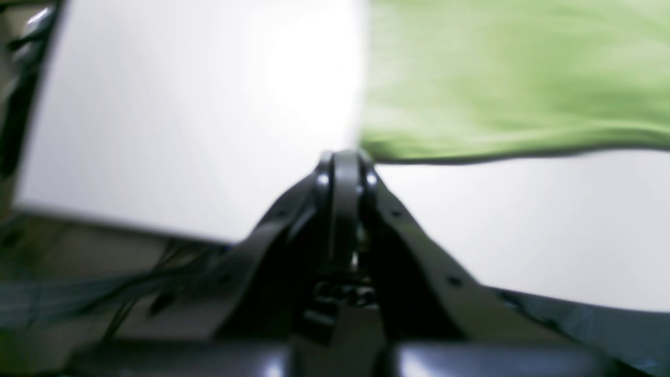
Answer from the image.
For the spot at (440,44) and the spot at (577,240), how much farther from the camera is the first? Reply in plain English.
2.7 centimeters more distance.

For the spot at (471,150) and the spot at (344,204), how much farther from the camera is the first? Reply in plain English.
5.1 centimeters more distance.

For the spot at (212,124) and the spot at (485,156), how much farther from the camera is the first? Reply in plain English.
3.5 centimeters more distance.

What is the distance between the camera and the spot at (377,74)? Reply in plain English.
It's about 16.4 centimeters away.

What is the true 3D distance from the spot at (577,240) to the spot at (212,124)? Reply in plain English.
21.2 centimeters or so.

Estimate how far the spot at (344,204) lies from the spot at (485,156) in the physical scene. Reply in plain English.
Just about 9.3 centimeters.

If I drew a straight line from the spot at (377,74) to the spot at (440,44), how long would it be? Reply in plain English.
Around 4.0 centimeters.

